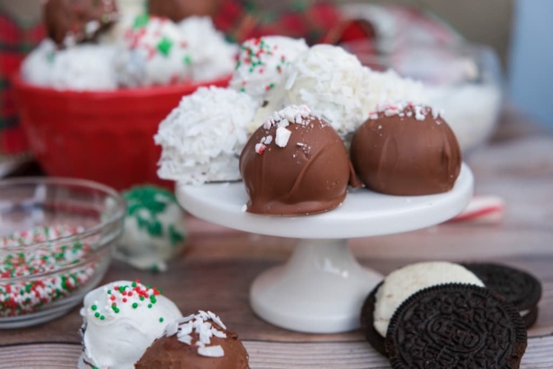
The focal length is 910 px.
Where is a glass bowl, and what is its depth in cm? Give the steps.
Position in the image: (447, 81)
Opposite edges: (347, 43), (499, 111)
Size in the image = √((499 - 347)² + (111 - 43)²) = 167 px
Physical size ≈ 8.6 cm
Depth = focal length × physical size / size in the image = 910 × 8.6 / 167 = 46.9 cm
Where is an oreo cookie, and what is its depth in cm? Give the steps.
Position in the image: (456, 330)
Opposite edges: (387, 330), (525, 330)
Size in the image = 525 - 387 = 138 px
Physical size ≈ 4.5 cm
Depth = focal length × physical size / size in the image = 910 × 4.5 / 138 = 29.7 cm
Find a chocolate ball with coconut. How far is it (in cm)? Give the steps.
Position in the image: (295, 165)
Opposite edges: (244, 181), (345, 148)
Size in the image = √((345 - 244)² + (181 - 148)²) = 106 px
Physical size ≈ 3.5 cm
Depth = focal length × physical size / size in the image = 910 × 3.5 / 106 = 30.0 cm
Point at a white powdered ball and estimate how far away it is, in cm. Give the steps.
Position in the image: (205, 136)
Opposite edges: (169, 178), (242, 93)
Size in the image = √((242 - 169)² + (178 - 93)²) = 112 px
Physical size ≈ 4.0 cm
Depth = focal length × physical size / size in the image = 910 × 4.0 / 112 = 32.5 cm
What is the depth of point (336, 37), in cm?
57.5
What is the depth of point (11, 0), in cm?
63.3
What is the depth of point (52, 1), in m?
0.421
